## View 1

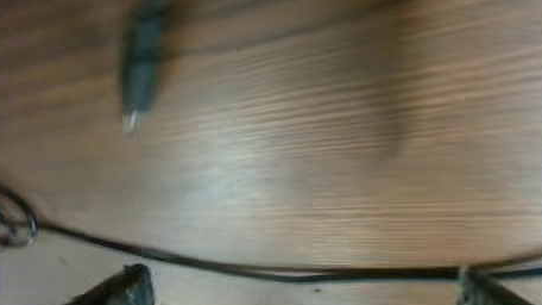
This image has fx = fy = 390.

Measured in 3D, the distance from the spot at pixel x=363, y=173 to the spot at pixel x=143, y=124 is 8.3 centimeters.
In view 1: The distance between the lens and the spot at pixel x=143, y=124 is 14.9 centimeters.
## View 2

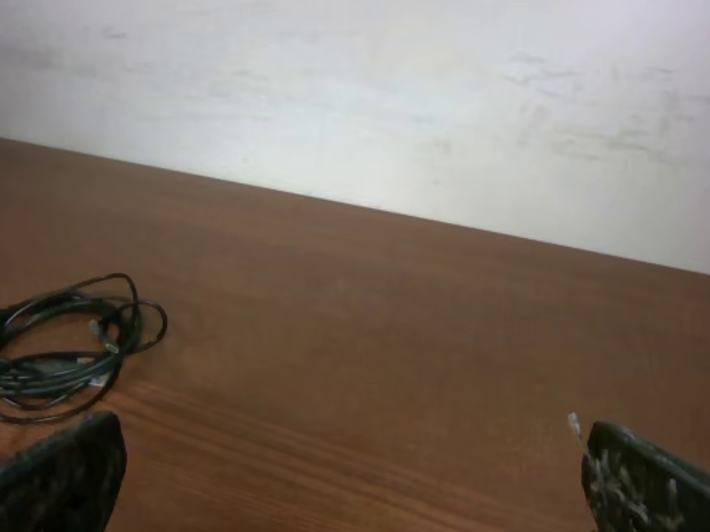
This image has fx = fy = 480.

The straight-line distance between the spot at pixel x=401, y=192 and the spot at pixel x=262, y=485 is 43.4 centimeters.
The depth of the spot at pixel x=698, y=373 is 40.3 centimeters.
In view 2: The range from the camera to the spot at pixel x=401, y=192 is 63.1 centimeters.
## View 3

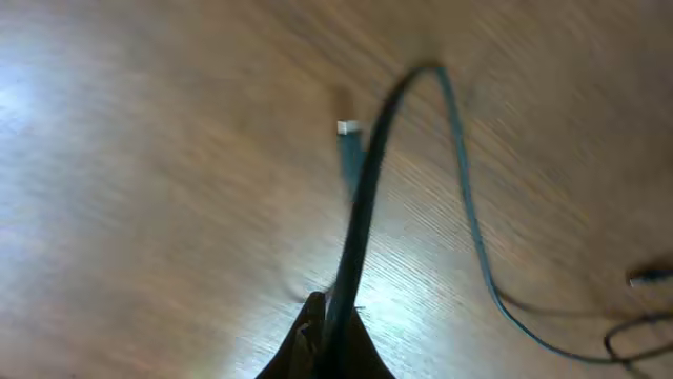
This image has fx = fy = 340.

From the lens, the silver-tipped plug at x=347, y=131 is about 17.7 centimeters away.
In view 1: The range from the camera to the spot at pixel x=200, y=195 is 16.8 centimeters.
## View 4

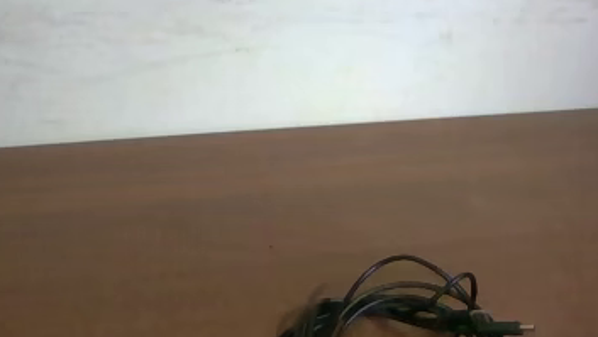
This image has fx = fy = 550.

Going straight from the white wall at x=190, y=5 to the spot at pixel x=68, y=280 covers 32.3 centimeters.
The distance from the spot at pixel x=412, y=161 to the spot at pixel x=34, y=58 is 40.7 centimeters.
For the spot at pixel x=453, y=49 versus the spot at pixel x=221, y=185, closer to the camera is the spot at pixel x=221, y=185.
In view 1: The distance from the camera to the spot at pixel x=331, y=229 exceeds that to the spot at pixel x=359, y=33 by 5.7 centimeters.
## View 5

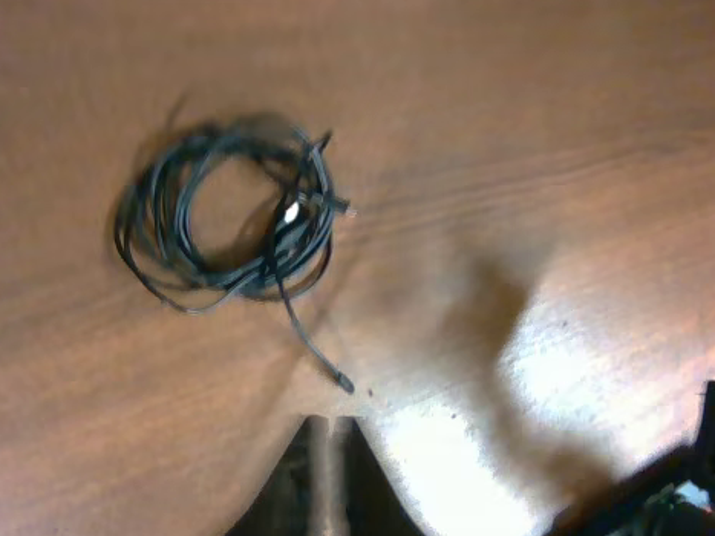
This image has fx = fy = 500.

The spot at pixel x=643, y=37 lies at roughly 49.9 centimeters from the camera.
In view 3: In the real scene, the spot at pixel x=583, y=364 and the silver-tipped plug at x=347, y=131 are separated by 27.6 centimeters, point to point.
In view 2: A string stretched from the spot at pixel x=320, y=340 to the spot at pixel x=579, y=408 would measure 20.5 centimeters.
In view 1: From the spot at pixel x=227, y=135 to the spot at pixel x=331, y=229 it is 5.5 centimeters.
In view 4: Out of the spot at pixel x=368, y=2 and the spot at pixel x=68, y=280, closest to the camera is the spot at pixel x=68, y=280.
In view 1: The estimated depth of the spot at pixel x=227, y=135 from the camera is 13.6 centimeters.
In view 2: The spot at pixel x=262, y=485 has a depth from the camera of 27.6 centimeters.
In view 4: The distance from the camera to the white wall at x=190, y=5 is 57.4 centimeters.
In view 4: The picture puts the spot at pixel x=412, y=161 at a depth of 60.1 centimeters.
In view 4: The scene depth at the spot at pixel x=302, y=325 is 34.0 centimeters.
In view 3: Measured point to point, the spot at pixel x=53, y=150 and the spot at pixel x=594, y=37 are 27.6 centimeters apart.
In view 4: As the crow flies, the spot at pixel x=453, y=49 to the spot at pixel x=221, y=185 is 34.0 centimeters.
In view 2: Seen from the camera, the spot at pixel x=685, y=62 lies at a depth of 49.0 centimeters.
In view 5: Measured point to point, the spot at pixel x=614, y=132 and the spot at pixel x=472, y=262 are 20.8 centimeters apart.
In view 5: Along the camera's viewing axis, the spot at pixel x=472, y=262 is 42.3 centimeters out.
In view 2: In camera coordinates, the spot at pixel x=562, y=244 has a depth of 60.6 centimeters.
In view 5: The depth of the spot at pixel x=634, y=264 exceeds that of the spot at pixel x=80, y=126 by 20.7 centimeters.
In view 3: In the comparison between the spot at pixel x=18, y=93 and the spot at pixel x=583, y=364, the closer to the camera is the spot at pixel x=18, y=93.
